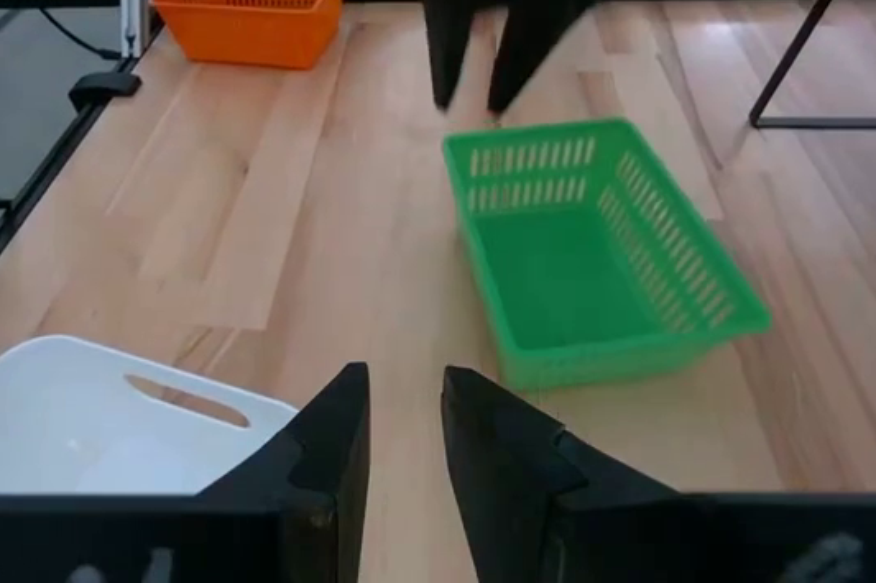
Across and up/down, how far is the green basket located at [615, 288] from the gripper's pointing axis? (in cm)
Right by 13.3 cm / down by 5.0 cm.

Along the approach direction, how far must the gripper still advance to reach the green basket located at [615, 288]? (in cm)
19.1 cm.

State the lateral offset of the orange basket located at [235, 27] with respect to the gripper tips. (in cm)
Left by 12.1 cm.

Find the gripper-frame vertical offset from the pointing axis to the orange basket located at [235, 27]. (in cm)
Up by 10.8 cm.

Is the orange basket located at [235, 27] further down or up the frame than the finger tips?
Up.

